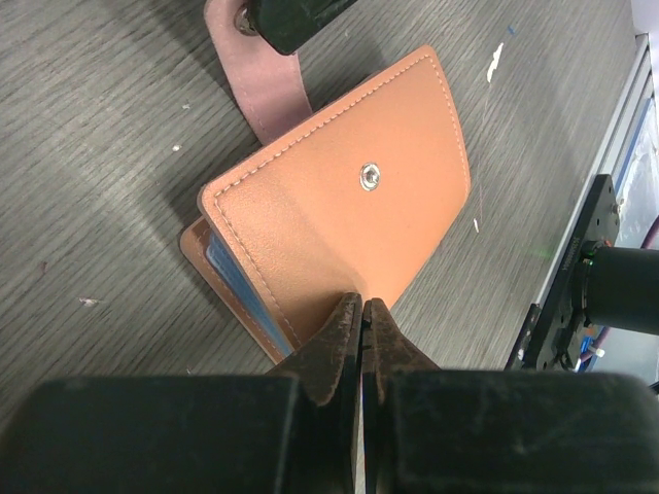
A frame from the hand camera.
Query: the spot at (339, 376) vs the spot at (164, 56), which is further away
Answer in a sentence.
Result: My answer is the spot at (164, 56).
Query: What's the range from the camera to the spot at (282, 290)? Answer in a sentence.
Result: That's 0.127 metres.
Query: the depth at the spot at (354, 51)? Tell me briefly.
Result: Looks like 0.166 metres.
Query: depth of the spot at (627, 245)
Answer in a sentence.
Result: The spot at (627, 245) sits about 0.444 metres away.
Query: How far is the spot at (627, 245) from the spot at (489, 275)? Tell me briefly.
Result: roughly 0.295 metres
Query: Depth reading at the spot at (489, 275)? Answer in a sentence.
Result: That's 0.251 metres.
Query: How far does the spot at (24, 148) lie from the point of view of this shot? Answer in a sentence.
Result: The spot at (24, 148) sits about 0.102 metres away.
